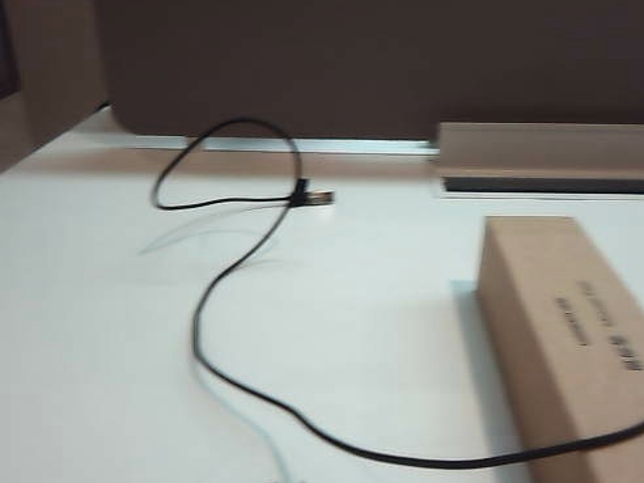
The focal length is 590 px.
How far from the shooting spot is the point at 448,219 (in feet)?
1.99

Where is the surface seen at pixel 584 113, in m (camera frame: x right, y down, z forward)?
(0.331, -0.161, 0.748)

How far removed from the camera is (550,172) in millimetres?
736

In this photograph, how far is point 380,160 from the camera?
77.9 cm

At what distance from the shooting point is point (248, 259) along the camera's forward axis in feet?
1.72

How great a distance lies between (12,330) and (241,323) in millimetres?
160

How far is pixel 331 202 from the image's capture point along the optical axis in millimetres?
648

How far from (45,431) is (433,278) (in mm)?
302

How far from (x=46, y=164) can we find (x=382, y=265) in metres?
0.48

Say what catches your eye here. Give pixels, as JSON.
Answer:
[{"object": "charging cable", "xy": [267, 398]}]

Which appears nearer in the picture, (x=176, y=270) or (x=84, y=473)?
(x=84, y=473)

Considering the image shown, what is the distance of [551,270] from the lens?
36.1cm

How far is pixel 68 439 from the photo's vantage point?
0.33m

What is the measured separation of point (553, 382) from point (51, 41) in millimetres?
2400

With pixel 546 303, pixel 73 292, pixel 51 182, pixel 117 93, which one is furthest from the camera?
pixel 117 93

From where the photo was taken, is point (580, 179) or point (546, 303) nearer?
point (546, 303)

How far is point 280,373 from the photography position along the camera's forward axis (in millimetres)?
379

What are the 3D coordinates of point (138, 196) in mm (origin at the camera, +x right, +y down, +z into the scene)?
(-201, -48, 666)
